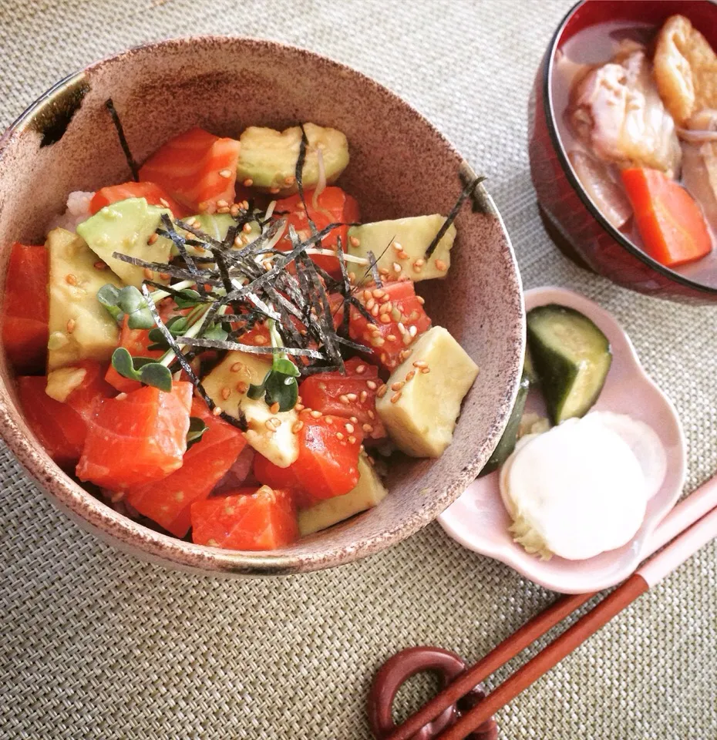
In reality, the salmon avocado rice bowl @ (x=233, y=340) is 135 millimetres wide.
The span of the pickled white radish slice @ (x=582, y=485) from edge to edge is 44 millimetres.
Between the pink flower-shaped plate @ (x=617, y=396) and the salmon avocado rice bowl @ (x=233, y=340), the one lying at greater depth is the pink flower-shaped plate.
